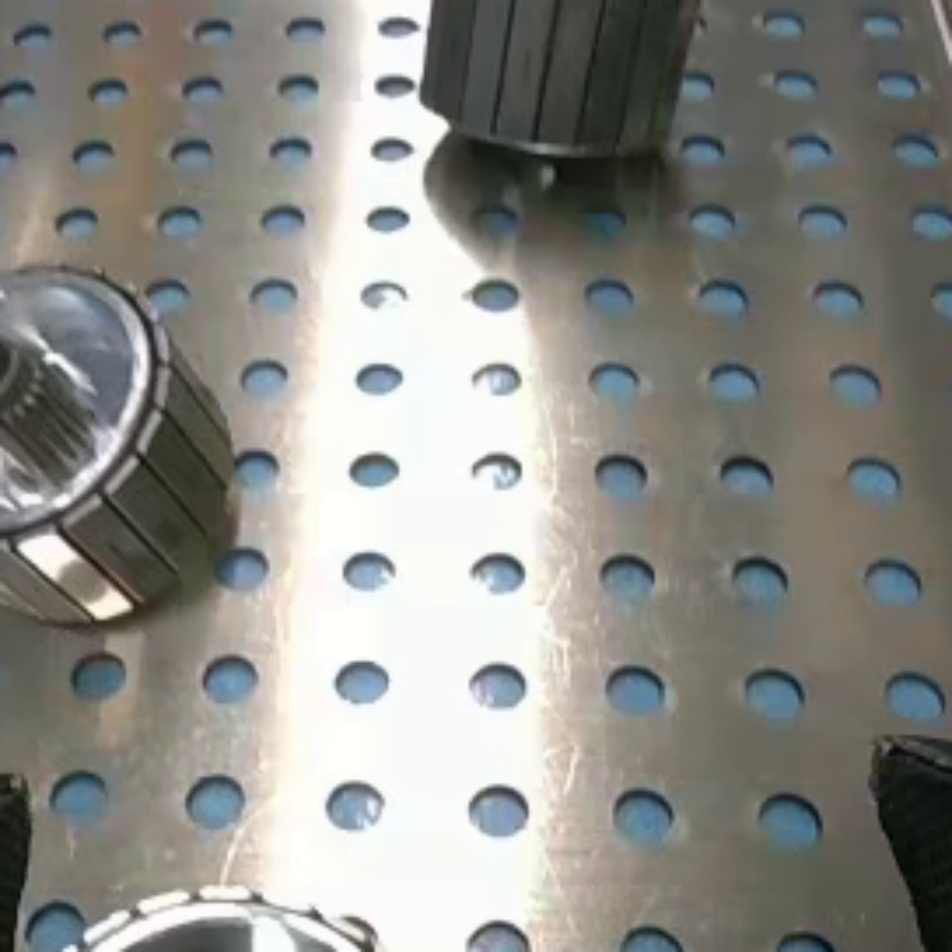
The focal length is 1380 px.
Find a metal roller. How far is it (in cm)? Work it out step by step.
Position in the image: (554, 36)
Edge pixels: (431, 13), (679, 63)
Span in pixels = sqrt((679 - 431)^2 + (63 - 13)^2) = 253 px
True span ≈ 3.4 cm
Depth = focal length * true span / span in pixels = 1380 * 3.4 / 253 = 18.5 cm
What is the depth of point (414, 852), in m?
0.141
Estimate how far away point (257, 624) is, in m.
0.157
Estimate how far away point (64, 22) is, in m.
0.219
